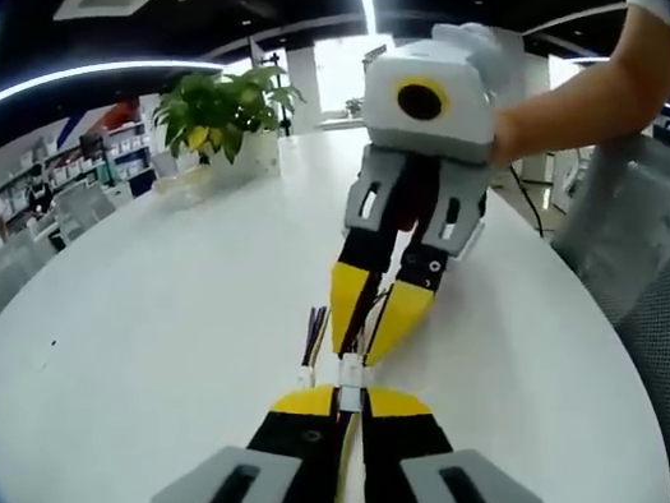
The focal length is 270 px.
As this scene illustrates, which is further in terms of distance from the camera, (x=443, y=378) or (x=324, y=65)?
(x=324, y=65)

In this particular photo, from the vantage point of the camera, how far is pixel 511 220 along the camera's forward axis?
0.987 ft

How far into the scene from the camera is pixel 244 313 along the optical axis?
0.709ft

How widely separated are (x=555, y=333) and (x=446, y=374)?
9.5 centimetres

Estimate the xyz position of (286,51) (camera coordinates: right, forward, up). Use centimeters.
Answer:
(-101.1, 411.9, 386.3)

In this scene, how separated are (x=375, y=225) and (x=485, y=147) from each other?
75 millimetres

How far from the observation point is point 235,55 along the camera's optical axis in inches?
159.00

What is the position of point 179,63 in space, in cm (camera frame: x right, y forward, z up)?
(-294.6, 344.5, 347.7)

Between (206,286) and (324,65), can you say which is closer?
(206,286)

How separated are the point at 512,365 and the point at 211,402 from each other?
0.637 feet

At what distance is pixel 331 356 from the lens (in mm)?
168

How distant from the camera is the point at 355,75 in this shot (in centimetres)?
420.6

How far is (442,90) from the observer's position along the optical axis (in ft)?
0.34

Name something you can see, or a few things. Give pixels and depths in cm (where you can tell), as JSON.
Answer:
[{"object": "white table", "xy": [139, 326], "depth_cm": 21.3}, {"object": "small white JST connector", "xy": [350, 370], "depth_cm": 12.5}, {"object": "spare cable", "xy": [314, 326]}, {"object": "potted plant", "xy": [216, 115], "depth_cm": 51.1}]

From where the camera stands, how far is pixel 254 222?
39.3 centimetres

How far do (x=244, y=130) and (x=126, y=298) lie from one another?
45.7cm

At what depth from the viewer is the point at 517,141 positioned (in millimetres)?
192

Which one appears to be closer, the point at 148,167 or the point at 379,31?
the point at 379,31
